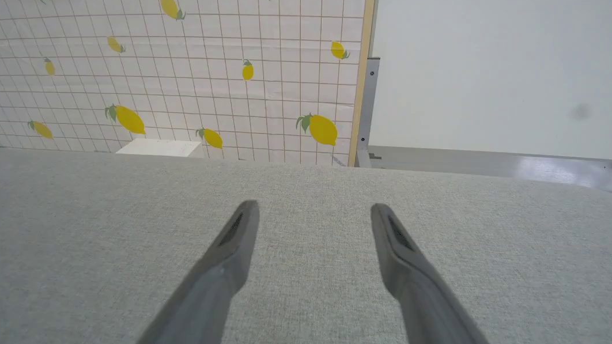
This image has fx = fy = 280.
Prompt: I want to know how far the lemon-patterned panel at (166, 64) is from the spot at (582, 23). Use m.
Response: Close to 1.113 m.

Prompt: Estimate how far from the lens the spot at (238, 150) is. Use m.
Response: Looks like 0.862 m.

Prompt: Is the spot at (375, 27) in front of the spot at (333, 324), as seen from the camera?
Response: nope

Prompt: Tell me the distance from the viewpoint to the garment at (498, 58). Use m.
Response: I don't see the garment anywhere in the frame.

